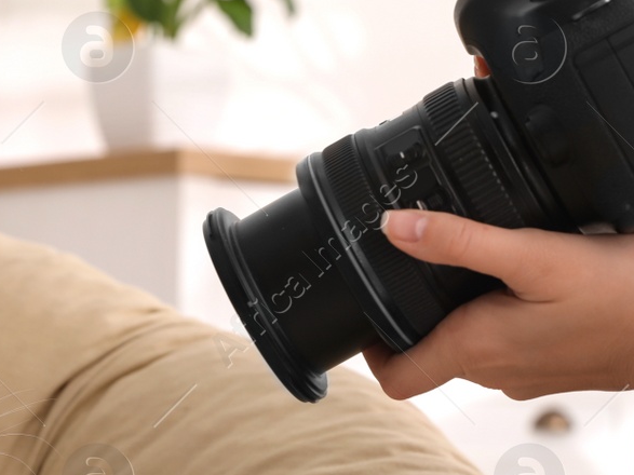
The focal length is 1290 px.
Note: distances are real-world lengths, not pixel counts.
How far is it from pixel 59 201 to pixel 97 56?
26 centimetres

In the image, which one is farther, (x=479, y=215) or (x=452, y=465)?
(x=452, y=465)

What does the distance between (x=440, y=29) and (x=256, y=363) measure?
1.76 m

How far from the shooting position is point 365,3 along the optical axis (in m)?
2.62

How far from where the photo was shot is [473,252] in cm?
66

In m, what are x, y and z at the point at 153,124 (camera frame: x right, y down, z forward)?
(-0.25, -0.17, 1.98)

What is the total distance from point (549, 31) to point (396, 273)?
15cm

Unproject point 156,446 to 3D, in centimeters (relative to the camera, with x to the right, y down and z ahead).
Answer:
(-12, 16, 98)

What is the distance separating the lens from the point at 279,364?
28.0 inches

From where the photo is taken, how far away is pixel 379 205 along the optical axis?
2.27 feet

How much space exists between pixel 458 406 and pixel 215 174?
631 millimetres

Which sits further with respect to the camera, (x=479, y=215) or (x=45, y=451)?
(x=45, y=451)

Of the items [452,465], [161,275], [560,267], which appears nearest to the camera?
[560,267]

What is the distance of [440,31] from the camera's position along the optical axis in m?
2.71

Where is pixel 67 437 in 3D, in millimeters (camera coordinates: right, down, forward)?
(-196, 158, 1011)

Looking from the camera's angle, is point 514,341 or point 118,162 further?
point 118,162

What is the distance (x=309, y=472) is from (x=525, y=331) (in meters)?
0.28

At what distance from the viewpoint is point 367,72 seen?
2633 mm

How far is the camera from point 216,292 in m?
1.92

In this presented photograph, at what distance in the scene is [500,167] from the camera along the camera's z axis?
686 mm

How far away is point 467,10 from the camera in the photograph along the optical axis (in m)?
0.70

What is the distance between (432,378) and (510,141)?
144mm

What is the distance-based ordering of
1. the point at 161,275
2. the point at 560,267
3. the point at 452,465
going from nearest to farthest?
1. the point at 560,267
2. the point at 452,465
3. the point at 161,275
